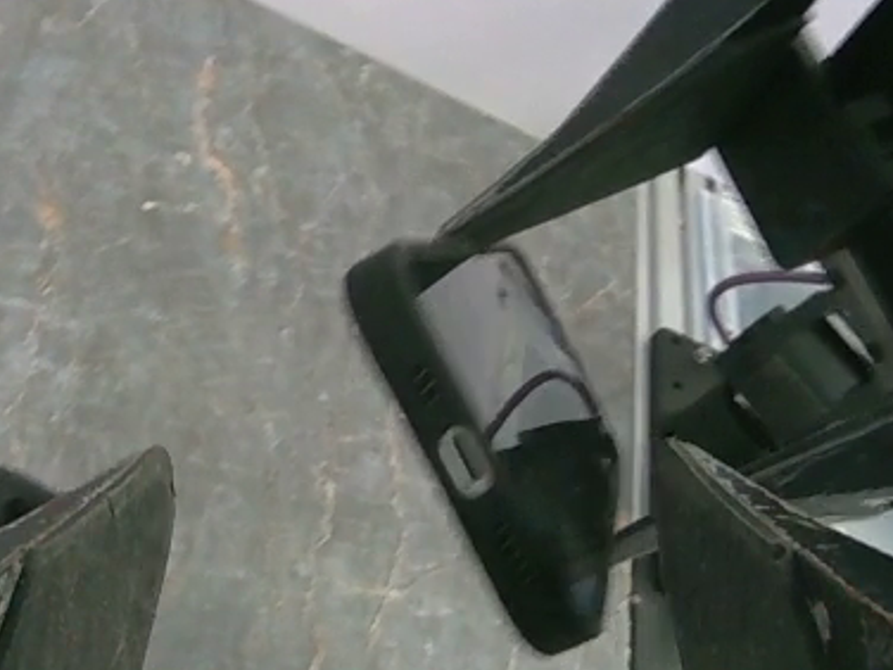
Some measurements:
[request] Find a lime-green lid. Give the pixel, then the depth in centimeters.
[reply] Can't see any lime-green lid
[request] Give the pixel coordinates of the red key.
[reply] Red key not found
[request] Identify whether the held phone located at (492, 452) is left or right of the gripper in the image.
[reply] Right
